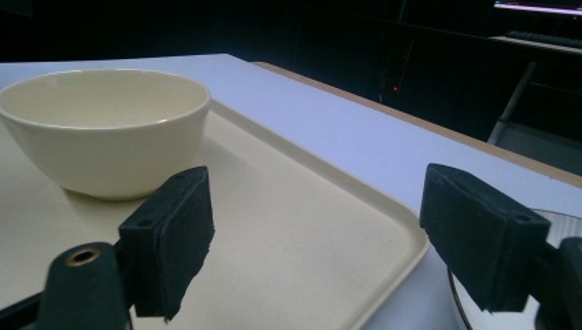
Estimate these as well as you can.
Q1. Is the spot at pixel [464, 61] set back farther from the camera than the spot at pixel [542, 52]? (Y/N)
A1. Y

Q2. Looking at this photo, what's the depth of the spot at pixel [568, 161]? [inches]
A2. ~42.9 inches

Q3. Depth to the spot at pixel [310, 105], please. [inches]
A3. ~16.8 inches

Q4. depth from camera for the spot at pixel [474, 77]
[inches]
A4. ~53.4 inches

Q5. Quick one: depth of the spot at pixel [396, 257]? [inches]
A5. ~7.4 inches

